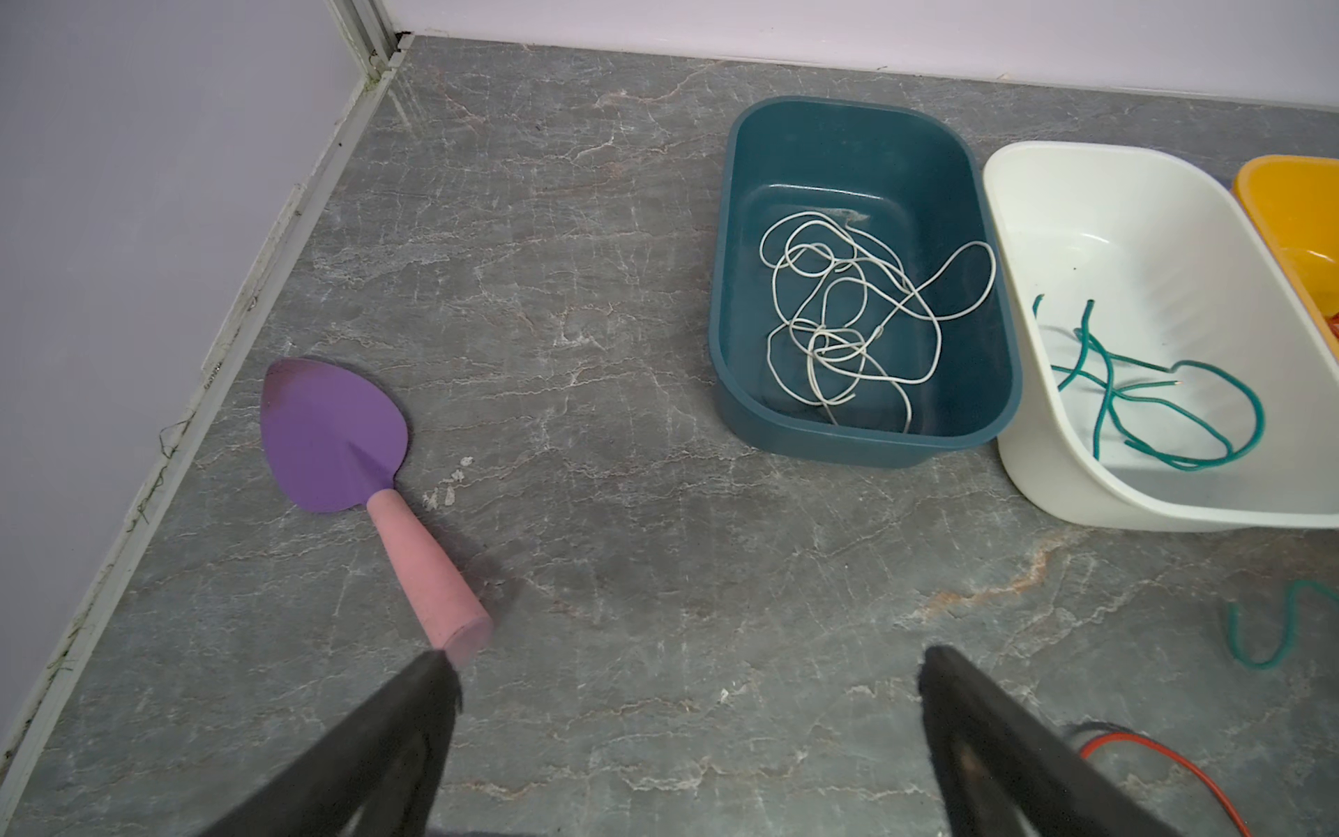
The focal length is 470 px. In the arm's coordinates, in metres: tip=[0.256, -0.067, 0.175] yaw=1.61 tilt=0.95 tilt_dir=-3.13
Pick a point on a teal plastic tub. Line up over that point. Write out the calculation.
Teal plastic tub: pixel (872, 164)
Where the gripper would land: (657, 680)
Offset right in the picture ≈ 0.156 m
Offset up in the picture ≈ 0.322 m
Picture right, in the arm's axes = (cos(yaw), sin(yaw)) = (cos(1.61), sin(1.61)) = (-0.039, 0.999)
Picture up, in the arm's axes = (-sin(yaw), cos(yaw)) = (-0.999, -0.039)
Move = offset right × picture right + offset up × picture up = 0.156 × (-0.039, 0.999) + 0.322 × (-0.999, -0.039) = (-0.328, 0.143) m
Target = tip + move = (0.256, -0.067) + (-0.328, 0.143) = (-0.072, 0.076) m
Distance to move = √((-0.328)² + 0.143²) = 0.358 m
Lined up before the move (within 0.02 m)? 0.358 ≥ 0.02, so no
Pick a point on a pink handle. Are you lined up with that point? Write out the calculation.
Pink handle: pixel (453, 617)
Where the gripper would land: (657, 680)
Offset right in the picture ≈ -0.095 m
Offset up in the picture ≈ 0.025 m
Picture right, in the arm's axes = (cos(yaw), sin(yaw)) = (cos(1.61), sin(1.61)) = (-0.039, 0.999)
Picture up, in the arm's axes = (-sin(yaw), cos(yaw)) = (-0.999, -0.039)
Move = offset right × picture right + offset up × picture up = -0.095 × (-0.039, 0.999) + 0.025 × (-0.999, -0.039) = (-0.021, -0.096) m
Target = tip + move = (0.256, -0.067) + (-0.021, -0.096) = (0.235, -0.163) m
Distance to move = √((-0.021)² + (-0.096)²) = 0.098 m
Lined up (within 0.02 m)? 0.098 ≥ 0.02, so no
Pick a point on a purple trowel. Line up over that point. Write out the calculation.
Purple trowel: pixel (332, 425)
Where the gripper would land: (657, 680)
Offset right in the picture ≈ -0.199 m
Offset up in the picture ≈ 0.128 m
Picture right, in the arm's axes = (cos(yaw), sin(yaw)) = (cos(1.61), sin(1.61)) = (-0.039, 0.999)
Picture up, in the arm's axes = (-sin(yaw), cos(yaw)) = (-0.999, -0.039)
Move = offset right × picture right + offset up × picture up = -0.199 × (-0.039, 0.999) + 0.128 × (-0.999, -0.039) = (-0.120, -0.204) m
Target = tip + move = (0.256, -0.067) + (-0.120, -0.204) = (0.136, -0.271) m
Distance to move = √((-0.120)² + (-0.204)²) = 0.237 m
Lined up before the move (within 0.02 m)? 0.237 ≥ 0.02, so no
